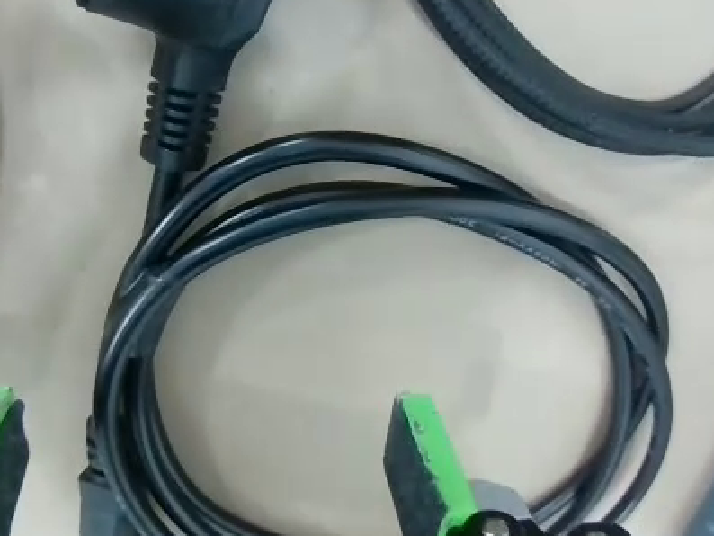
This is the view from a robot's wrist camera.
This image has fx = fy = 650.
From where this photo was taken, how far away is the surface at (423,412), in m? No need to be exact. ~0.12 m
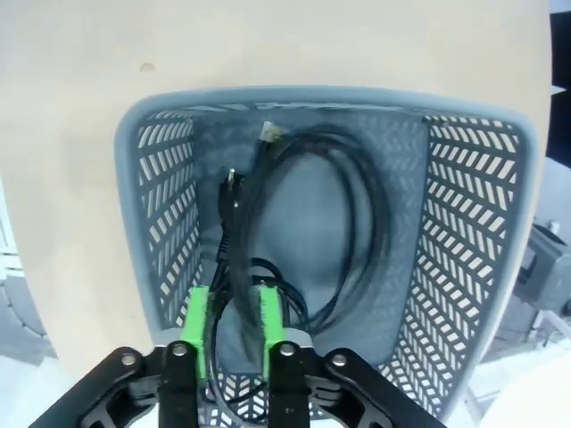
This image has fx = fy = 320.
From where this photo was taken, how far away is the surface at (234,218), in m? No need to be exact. ~0.24 m
